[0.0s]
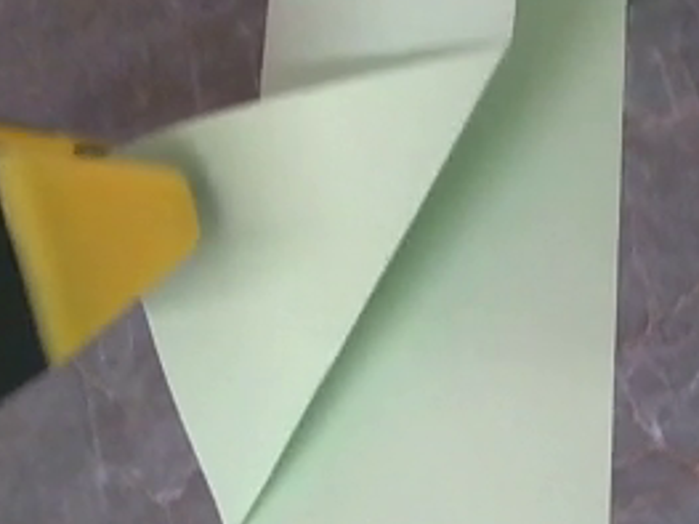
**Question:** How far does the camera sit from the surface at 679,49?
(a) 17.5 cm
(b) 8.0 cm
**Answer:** a

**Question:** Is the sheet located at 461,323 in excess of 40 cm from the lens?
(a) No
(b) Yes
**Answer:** a

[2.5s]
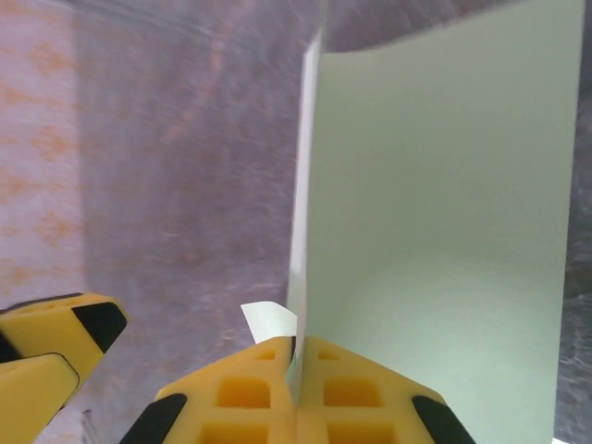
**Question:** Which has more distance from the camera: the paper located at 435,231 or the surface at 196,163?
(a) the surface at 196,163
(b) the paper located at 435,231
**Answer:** a

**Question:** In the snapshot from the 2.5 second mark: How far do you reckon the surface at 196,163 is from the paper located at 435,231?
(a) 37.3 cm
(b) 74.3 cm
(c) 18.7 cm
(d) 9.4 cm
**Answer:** c

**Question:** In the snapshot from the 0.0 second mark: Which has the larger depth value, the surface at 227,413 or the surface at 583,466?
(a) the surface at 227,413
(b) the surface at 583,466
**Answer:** a

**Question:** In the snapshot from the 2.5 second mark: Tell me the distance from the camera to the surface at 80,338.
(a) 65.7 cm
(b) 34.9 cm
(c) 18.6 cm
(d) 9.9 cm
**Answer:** c

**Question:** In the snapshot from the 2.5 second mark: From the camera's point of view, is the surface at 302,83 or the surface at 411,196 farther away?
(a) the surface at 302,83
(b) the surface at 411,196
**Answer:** a

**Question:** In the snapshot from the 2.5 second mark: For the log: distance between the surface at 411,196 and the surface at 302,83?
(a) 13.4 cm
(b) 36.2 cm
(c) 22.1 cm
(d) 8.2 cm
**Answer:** d

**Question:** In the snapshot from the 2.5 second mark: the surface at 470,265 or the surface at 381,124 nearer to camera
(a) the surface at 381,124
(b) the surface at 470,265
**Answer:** b

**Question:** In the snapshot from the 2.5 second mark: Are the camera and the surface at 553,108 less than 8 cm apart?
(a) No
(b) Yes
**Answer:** a

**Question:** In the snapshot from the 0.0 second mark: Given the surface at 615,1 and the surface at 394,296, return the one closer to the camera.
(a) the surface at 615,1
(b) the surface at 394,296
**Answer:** a

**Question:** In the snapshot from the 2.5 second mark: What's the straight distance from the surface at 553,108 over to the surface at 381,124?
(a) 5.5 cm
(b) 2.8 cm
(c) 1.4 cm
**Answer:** a

